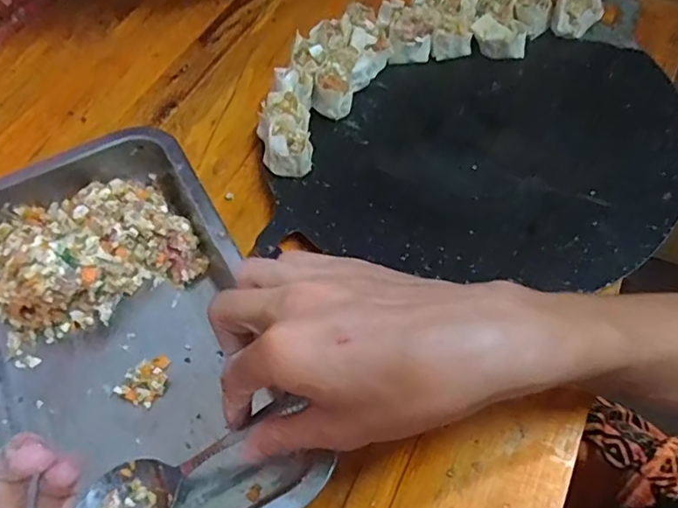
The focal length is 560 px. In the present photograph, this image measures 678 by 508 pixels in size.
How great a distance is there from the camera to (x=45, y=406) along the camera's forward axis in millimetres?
359

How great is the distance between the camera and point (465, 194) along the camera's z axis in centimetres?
42.5

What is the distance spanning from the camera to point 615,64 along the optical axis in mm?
469

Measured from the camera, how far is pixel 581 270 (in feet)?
1.234

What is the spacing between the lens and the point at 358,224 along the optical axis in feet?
1.350

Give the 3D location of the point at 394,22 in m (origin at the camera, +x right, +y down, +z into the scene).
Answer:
(0.051, -0.206, 0.501)

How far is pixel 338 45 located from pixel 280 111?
105 mm

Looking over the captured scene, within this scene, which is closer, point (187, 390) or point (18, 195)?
point (187, 390)

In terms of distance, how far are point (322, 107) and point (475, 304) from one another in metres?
0.284

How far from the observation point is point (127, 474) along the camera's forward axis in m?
0.325

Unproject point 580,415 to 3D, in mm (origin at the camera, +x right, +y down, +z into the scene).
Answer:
(145, 97, 323)

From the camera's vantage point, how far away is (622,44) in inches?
18.92

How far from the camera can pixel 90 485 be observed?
0.323 meters

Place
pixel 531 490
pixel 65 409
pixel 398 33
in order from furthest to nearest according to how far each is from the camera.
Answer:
1. pixel 398 33
2. pixel 65 409
3. pixel 531 490

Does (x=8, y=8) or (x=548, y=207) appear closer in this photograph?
(x=548, y=207)

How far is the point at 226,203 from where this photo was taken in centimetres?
44.2

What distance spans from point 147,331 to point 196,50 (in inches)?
11.67

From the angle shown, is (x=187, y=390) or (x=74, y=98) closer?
(x=187, y=390)

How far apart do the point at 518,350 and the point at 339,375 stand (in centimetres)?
7.6

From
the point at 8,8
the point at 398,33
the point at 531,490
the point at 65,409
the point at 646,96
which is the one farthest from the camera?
the point at 8,8

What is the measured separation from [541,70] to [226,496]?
1.367 ft

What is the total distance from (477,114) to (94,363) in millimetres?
350

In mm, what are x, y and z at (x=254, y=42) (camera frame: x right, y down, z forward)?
(-80, -203, 548)
